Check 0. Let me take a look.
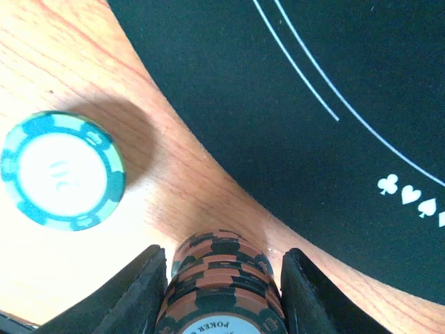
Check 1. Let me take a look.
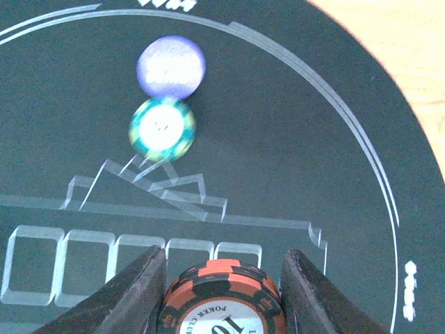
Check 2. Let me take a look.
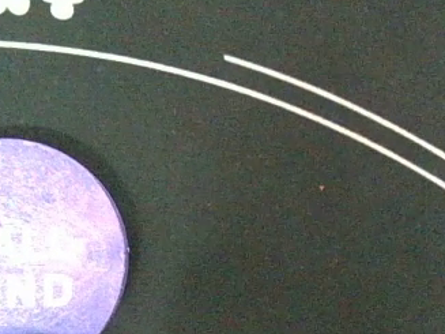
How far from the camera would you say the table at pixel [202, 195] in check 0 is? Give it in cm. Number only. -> 11.5
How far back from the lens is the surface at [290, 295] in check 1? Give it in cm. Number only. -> 8.0
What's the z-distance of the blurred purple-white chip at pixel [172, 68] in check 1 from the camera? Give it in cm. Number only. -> 19.7
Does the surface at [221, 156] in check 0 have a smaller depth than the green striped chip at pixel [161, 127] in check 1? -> yes
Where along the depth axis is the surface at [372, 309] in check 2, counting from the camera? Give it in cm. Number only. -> 10.3
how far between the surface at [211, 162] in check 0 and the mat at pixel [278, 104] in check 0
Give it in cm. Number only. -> 3.5
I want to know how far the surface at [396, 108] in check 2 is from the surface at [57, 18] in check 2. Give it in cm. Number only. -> 7.1
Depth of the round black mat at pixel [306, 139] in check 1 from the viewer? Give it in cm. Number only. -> 20.8
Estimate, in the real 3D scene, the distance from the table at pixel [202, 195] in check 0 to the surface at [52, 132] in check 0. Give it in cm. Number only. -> 5.9
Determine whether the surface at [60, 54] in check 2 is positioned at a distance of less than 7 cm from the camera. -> no
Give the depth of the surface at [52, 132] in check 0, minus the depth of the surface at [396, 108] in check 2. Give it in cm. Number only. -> -2.0
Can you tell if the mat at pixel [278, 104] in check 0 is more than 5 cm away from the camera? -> yes
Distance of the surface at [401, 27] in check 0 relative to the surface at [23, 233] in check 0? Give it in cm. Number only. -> 17.4
